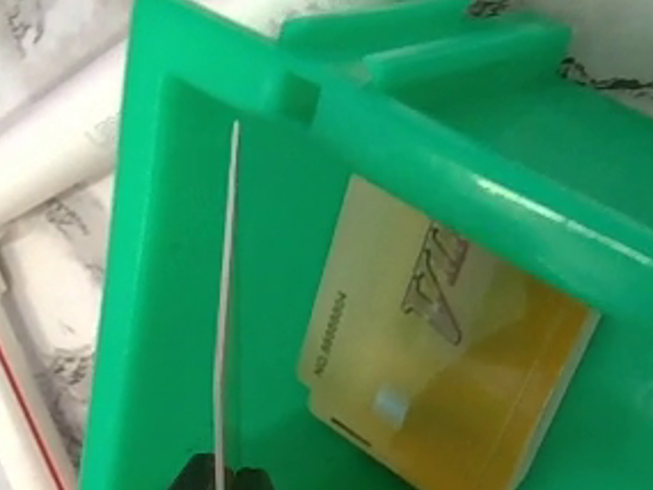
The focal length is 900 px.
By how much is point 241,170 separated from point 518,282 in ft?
0.190

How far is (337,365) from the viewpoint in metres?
0.213

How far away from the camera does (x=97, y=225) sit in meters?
0.295

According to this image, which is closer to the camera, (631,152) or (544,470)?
(631,152)

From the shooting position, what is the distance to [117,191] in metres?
0.157

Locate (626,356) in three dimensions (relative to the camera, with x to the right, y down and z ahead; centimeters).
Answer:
(6.2, 2.3, 18.8)

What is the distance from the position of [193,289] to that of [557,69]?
8.2cm

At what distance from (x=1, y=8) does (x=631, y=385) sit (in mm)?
226

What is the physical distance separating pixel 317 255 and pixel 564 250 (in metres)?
0.103

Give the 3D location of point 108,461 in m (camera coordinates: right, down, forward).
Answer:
(-0.047, 0.046, 0.186)

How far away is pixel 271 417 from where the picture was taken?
0.734ft

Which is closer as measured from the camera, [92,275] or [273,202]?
[273,202]

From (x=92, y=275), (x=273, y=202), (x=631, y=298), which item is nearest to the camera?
(x=631, y=298)

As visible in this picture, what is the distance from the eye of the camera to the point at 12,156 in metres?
0.267

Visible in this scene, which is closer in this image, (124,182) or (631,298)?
(631,298)

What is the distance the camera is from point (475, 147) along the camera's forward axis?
0.114 m

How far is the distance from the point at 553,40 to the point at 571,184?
0.049 metres

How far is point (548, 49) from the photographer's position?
0.170 meters

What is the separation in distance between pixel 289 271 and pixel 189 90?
0.217ft

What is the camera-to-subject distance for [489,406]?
19.0cm

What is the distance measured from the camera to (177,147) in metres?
0.151

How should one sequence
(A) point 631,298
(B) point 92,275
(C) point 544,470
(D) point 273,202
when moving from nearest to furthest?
1. (A) point 631,298
2. (D) point 273,202
3. (C) point 544,470
4. (B) point 92,275

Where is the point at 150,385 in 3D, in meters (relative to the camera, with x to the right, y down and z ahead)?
(-0.036, 0.029, 0.182)
